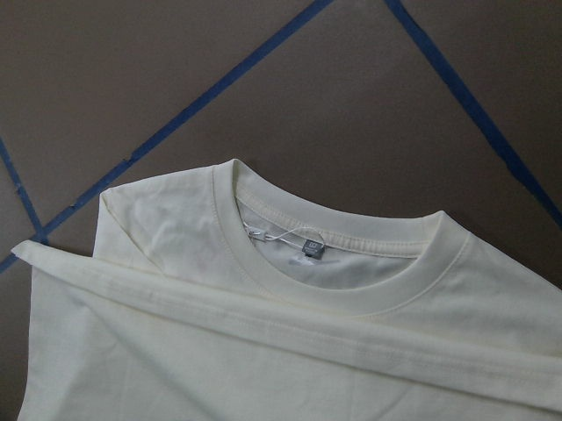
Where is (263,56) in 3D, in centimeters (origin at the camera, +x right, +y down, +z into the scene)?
(-1.5, -12.7, 33.8)

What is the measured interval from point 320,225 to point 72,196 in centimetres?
25.3

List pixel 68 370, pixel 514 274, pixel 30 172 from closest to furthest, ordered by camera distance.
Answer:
1. pixel 514 274
2. pixel 68 370
3. pixel 30 172

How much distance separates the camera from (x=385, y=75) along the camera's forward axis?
0.995 ft

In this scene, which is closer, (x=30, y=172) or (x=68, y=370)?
(x=68, y=370)

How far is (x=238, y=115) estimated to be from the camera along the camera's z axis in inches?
13.52

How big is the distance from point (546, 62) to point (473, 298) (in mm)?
164

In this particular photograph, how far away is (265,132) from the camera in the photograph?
0.33 m

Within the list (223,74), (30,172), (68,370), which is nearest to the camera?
(223,74)

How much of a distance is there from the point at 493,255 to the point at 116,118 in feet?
1.11

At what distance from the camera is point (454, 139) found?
0.936 feet

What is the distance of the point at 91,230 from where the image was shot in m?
0.39

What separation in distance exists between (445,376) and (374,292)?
2.78 inches

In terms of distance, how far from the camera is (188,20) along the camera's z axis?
1.192ft

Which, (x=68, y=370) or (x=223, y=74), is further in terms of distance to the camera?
(x=68, y=370)

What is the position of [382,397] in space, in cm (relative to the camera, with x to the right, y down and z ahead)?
(7.1, 13.4, 28.8)

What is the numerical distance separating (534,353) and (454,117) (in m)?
0.16

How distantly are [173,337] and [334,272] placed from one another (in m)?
0.16

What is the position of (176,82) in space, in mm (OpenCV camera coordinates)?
(-94, -114, 365)

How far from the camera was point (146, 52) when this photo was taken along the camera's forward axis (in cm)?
37.7

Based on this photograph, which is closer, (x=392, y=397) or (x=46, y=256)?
(x=392, y=397)

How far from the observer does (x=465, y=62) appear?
0.935 ft

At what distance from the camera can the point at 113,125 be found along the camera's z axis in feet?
1.25
